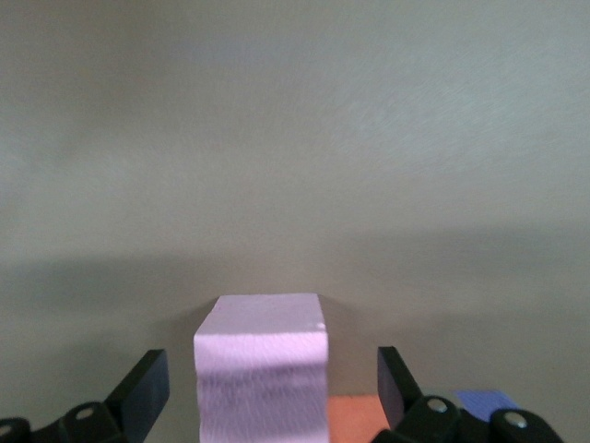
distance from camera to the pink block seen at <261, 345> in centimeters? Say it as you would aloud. Sixteen centimetres
